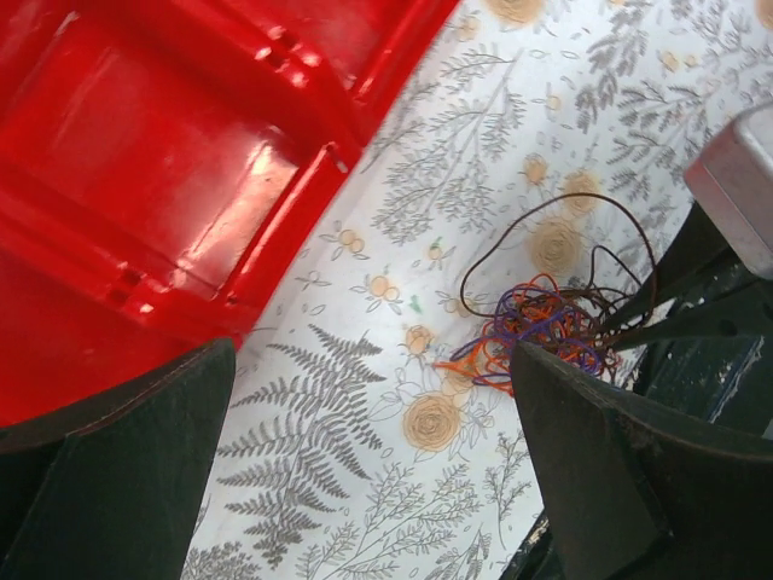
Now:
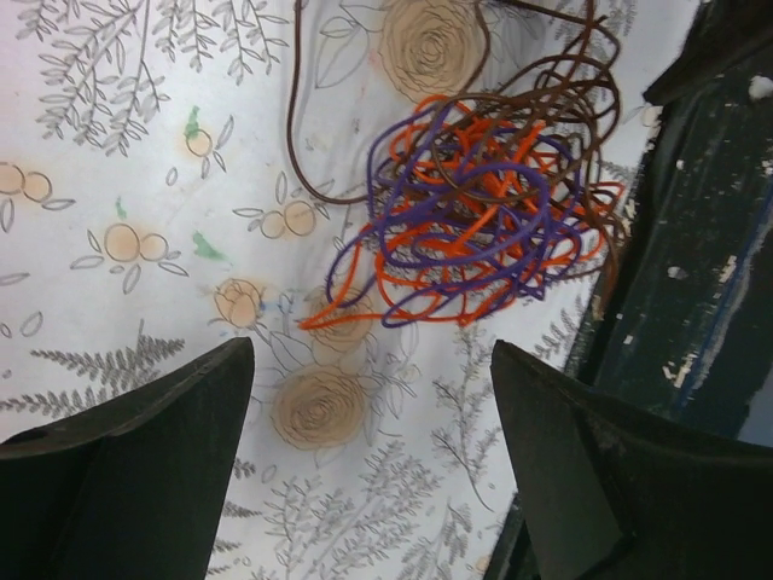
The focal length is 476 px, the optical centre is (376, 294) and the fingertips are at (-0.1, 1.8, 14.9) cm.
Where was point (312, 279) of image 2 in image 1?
[459, 343]
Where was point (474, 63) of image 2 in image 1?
[573, 262]
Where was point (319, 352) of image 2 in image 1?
[445, 386]
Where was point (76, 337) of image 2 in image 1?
[333, 325]
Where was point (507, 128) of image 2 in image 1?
[573, 304]
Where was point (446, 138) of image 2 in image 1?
[544, 298]
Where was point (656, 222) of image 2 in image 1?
[650, 385]
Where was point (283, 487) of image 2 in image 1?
[390, 466]
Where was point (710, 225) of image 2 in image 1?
[683, 400]
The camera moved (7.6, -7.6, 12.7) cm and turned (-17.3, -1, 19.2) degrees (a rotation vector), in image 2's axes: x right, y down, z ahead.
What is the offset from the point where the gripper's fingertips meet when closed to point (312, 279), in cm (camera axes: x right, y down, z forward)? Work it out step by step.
In image 1: (459, 343)
Lens distortion: small
Without the rotation = (459, 343) rotated by (17.3, 1, -19.2) degrees = (457, 168)
Parallax in x = 457 - 312 = 145 px
Pixels from centre = 457 - 376 = 81 px
Depth = (focal length × move right - pixels from centre × move ahead) / parallax = (476 × 7.6 - 81 × 12.7) / 145 = (3617.6 - 1028.7) / 145 = 2588.9 / 145 = 17.9 cm
Right of the camera = (x - centre x) × depth / focal length = (312 - 376) × 17.9 / 476 = -2.4 cm
Down from the camera = (y - centre y) × depth / focal length = (279 - 294) × 17.9 / 476 = -0.6 cm
From the fingertips = (right, down, depth) - fingertips = (-2.4, -0.6, 17.9) - (-0.1, 1.8, 14.9) = (-2.3, -2.4, 3.0) cm
Is that point where the fingertips would close? no
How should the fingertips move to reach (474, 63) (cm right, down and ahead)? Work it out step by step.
In image 1: (573, 262)
Lens distortion: small
Without the rotation = (573, 262) rotated by (17.3, 1, -19.2) degrees = (552, 38)
Parallax in x = 552 - 474 = 78 px
Pixels from centre = 552 - 376 = 176 px
Depth = (focal length × move right - pixels from centre × move ahead) / parallax = (476 × 7.6 - 176 × 12.7) / 78 = (3617.6 - 2235.2) / 78 = 1382.4 / 78 = 17.7 cm
Right of the camera = (x - centre x) × depth / focal length = (474 - 376) × 17.7 / 476 = 3.6 cm
Down from the camera = (y - centre y) × depth / focal length = (63 - 294) × 17.7 / 476 = -8.6 cm
From the fingertips = (right, down, depth) - fingertips = (3.6, -8.6, 17.7) - (-0.1, 1.8, 14.9) = (3.7, -10.4, 2.8) cm
Is that point where the fingertips would close? no
